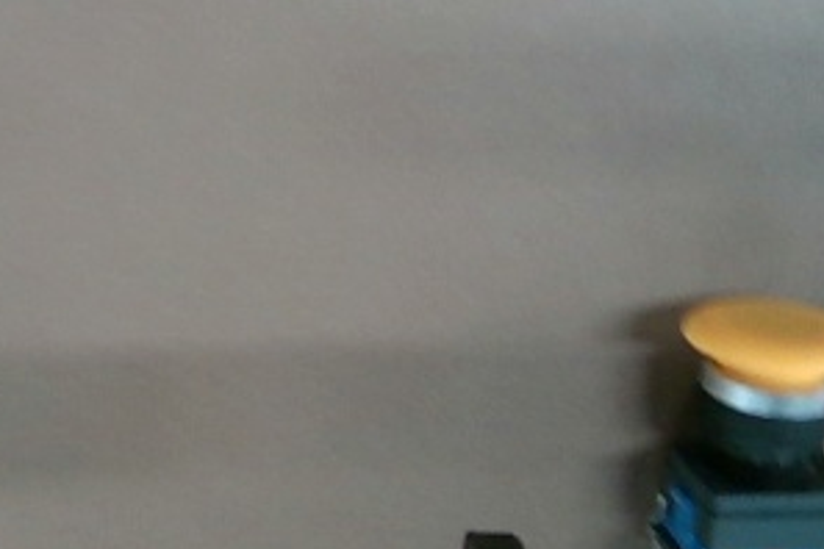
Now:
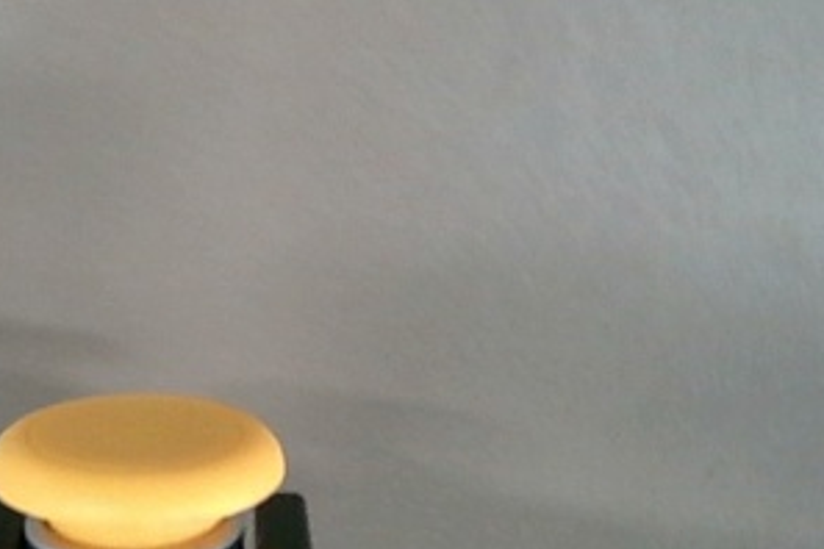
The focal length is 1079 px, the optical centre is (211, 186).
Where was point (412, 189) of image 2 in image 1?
[803, 69]
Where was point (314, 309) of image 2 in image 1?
[740, 176]
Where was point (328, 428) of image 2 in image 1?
[763, 263]
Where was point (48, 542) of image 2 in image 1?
[732, 373]
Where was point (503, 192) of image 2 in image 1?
out of view
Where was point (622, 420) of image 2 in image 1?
out of view
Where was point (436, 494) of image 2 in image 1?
out of view
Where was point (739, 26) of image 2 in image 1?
out of view
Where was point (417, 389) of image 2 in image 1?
out of view
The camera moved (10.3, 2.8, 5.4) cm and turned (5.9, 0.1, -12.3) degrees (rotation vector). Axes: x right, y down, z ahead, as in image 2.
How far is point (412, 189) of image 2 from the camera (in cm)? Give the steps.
Match in image 1: (803, 69)
Lens distortion: small
With the camera's turn undone = (803, 69) rotated by (-5.9, -0.1, 12.3) degrees = (800, 308)
Shift in x = 800 − 412 = 388 px
Pixels from centre = 800 − 211 = 589 px
Depth = (focal length × move right − pixels from centre × move ahead) ÷ shift = (1079 × 10.3 − 589 × 5.4) ÷ 388 = (11113.7 − 3180.6) ÷ 388 = 7933.1 ÷ 388 = 20.4 cm
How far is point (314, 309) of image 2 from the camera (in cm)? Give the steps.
Match in image 1: (740, 176)
Lens distortion: small
With the camera's turn undone = (740, 176) rotated by (-5.9, -0.1, 12.3) degrees = (721, 401)
Shift in x = 721 − 314 = 407 px
Pixels from centre = 721 − 211 = 510 px
Depth = (focal length × move right − pixels from centre × move ahead) ÷ shift = (1079 × 10.3 − 510 × 5.4) ÷ 407 = (11113.7 − 2754) ÷ 407 = 8359.7 ÷ 407 = 20.5 cm
